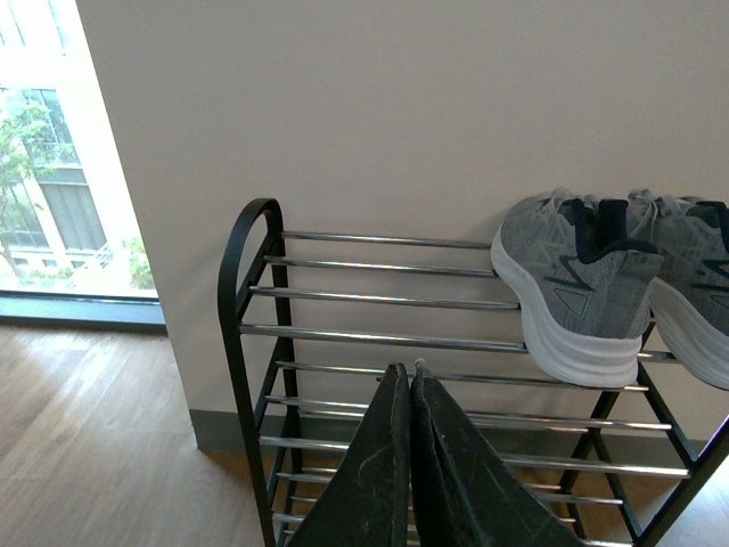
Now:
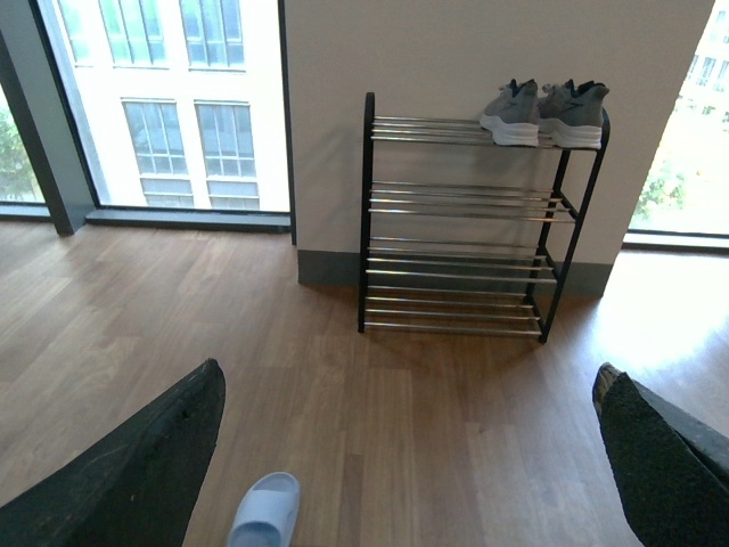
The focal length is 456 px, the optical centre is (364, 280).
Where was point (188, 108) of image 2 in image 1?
hidden
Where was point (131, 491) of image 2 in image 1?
on the gripper
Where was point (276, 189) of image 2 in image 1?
hidden
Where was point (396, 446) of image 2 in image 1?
hidden
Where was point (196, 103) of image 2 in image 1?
hidden
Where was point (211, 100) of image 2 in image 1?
hidden
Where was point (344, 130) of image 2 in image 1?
hidden
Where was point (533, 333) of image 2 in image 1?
hidden
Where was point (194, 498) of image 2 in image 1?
on the gripper
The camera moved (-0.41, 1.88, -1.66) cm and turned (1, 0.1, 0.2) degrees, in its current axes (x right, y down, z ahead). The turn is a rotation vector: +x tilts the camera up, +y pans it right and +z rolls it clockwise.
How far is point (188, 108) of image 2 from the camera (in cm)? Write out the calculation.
Same point in image 1: hidden, so can't triangulate
Depth ~ 169.1 cm
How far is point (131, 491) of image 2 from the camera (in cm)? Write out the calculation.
Same point in image 1: it moves with the camera, so can't triangulate
Depth ~ 6.7 cm
